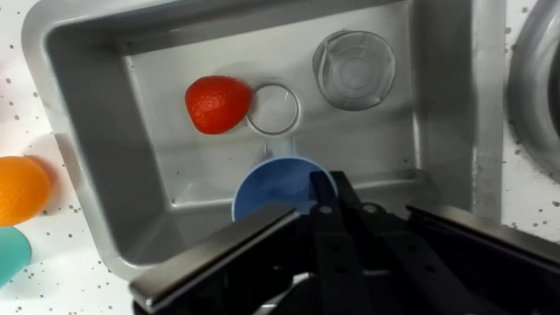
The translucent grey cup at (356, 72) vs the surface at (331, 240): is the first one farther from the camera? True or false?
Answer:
True.
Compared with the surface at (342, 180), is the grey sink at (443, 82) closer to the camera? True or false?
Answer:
False.
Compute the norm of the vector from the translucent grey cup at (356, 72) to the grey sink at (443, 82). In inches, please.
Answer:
Roughly 2.3 inches.
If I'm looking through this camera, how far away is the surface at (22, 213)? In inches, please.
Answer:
Roughly 7.7 inches.
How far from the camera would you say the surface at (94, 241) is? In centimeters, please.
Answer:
Roughly 23.2 centimeters.
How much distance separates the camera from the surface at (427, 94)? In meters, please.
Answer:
Roughly 0.228 meters.
